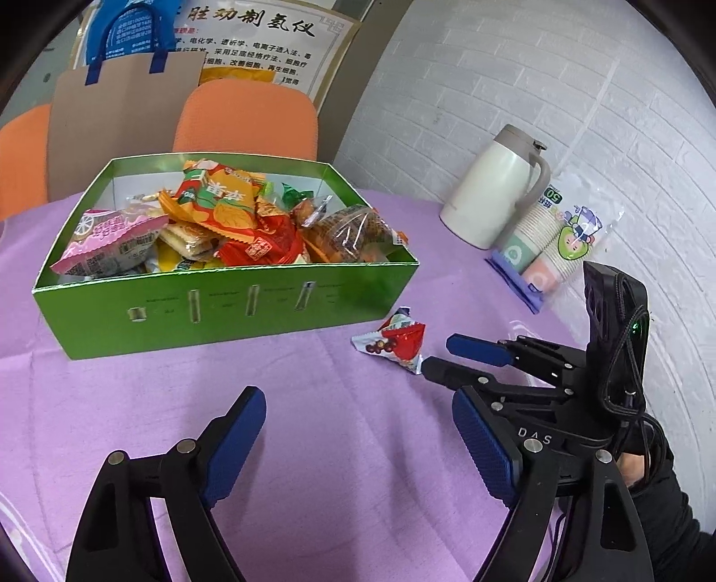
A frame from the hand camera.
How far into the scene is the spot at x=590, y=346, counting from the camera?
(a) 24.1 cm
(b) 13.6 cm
b
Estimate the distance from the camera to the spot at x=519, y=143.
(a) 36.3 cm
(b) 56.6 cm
a
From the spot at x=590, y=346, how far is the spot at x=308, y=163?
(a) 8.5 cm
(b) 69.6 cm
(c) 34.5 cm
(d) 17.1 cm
c
